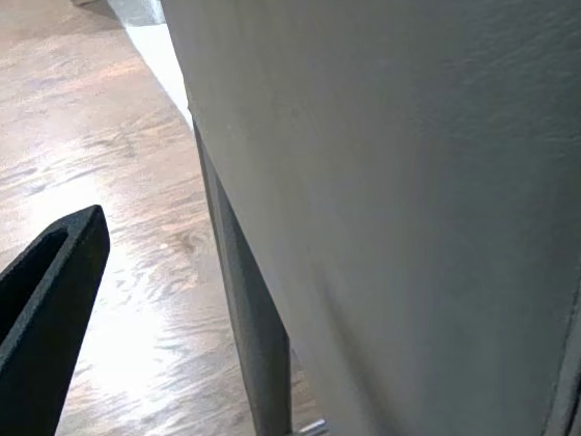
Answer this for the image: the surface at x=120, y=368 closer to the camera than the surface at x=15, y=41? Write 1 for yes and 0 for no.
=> 1
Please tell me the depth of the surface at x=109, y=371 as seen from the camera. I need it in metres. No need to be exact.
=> 0.9 m.
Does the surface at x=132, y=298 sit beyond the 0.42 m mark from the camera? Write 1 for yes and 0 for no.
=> 1
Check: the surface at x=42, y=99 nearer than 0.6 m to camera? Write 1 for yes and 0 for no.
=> 0
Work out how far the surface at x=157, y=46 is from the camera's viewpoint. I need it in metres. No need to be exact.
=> 1.6 m.
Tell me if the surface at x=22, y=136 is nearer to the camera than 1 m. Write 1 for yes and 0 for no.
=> 0
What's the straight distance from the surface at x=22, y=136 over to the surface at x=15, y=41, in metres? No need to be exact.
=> 0.4 m.
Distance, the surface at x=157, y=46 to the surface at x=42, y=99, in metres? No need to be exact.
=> 0.3 m.
